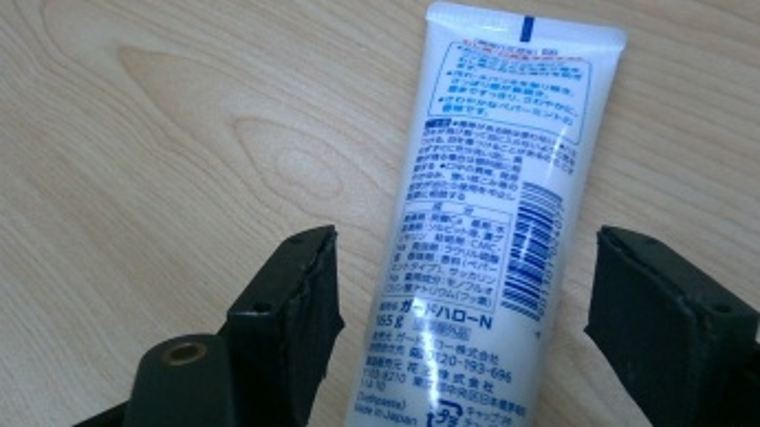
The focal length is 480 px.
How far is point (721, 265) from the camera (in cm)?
13.1
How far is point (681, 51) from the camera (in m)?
0.149
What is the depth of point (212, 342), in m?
0.067
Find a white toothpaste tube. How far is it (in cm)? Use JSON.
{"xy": [516, 69], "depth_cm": 13.7}
